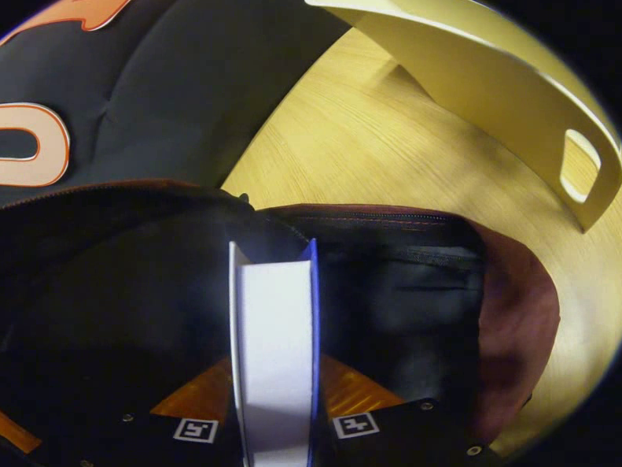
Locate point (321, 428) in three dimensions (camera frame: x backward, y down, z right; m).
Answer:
(-0.066, 0.078, 0.008)

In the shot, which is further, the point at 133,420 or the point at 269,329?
the point at 269,329

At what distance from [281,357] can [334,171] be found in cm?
28.7

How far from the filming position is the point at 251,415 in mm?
81

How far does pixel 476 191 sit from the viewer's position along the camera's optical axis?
196 millimetres

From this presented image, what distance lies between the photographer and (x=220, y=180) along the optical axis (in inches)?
22.65

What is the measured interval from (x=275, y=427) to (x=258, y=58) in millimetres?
515

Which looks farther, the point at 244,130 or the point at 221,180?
the point at 221,180

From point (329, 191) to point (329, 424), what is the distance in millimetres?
301

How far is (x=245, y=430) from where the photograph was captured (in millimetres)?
78

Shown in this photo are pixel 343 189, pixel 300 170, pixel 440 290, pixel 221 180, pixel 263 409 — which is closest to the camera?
pixel 263 409

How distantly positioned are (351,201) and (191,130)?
33.5 cm

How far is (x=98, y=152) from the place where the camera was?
12.96 inches

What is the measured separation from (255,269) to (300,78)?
49.4 cm

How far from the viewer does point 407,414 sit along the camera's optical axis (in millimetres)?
63

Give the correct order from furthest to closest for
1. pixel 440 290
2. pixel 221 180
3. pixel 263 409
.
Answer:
pixel 221 180
pixel 440 290
pixel 263 409

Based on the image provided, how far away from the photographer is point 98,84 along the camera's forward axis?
0.717 feet

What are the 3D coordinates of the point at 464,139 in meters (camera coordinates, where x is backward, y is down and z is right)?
(-0.207, -0.107, 0.159)

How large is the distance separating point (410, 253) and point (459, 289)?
54mm

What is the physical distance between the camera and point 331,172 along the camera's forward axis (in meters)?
0.335

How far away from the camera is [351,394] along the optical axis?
86 millimetres

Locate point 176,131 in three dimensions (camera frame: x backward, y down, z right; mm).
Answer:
(-389, -219, -236)

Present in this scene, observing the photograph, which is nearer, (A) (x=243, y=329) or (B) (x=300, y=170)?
(A) (x=243, y=329)
